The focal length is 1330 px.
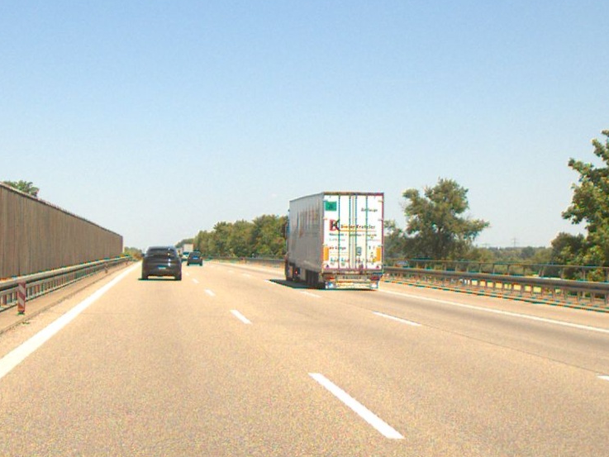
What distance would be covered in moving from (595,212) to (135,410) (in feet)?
144

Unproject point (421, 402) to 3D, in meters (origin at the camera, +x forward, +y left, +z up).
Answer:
(13.86, -1.21, -1.72)

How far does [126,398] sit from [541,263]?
38090mm

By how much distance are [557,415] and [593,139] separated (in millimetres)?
45523

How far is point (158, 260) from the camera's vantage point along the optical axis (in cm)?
6440

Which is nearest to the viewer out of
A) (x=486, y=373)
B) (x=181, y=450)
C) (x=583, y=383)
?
(x=181, y=450)

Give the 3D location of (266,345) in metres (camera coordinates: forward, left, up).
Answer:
(21.92, 0.63, -1.83)

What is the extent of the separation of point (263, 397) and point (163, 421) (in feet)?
7.71

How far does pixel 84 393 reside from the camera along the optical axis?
14.1 meters

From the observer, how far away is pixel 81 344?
21.5 m

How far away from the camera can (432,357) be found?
19889mm

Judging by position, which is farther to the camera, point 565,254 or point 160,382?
point 565,254

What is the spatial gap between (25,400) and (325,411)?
3.04m

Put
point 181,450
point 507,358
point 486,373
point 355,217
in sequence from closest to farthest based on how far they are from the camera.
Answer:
point 181,450
point 486,373
point 507,358
point 355,217

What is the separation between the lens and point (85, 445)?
10.3m

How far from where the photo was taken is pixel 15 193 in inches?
1767

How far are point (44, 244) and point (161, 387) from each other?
1671 inches

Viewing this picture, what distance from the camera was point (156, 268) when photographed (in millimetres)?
64133

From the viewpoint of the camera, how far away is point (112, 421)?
39.0 ft

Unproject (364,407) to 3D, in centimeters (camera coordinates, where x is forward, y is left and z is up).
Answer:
(1326, -59, -169)

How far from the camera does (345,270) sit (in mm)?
55561

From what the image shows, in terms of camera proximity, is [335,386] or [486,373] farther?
[486,373]

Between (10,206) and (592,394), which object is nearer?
(592,394)
